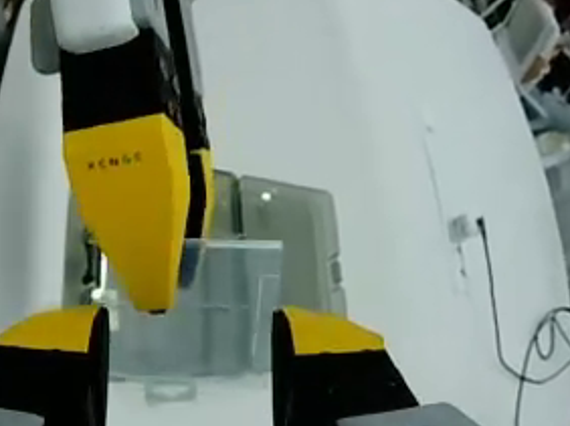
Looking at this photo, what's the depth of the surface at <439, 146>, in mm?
669 mm
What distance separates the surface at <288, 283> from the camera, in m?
0.379 m
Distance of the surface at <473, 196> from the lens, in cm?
69.6 cm
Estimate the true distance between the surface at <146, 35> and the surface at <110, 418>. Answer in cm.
29.3 cm
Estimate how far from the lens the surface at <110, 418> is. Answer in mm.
276 mm
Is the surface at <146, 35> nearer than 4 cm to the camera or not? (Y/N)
N
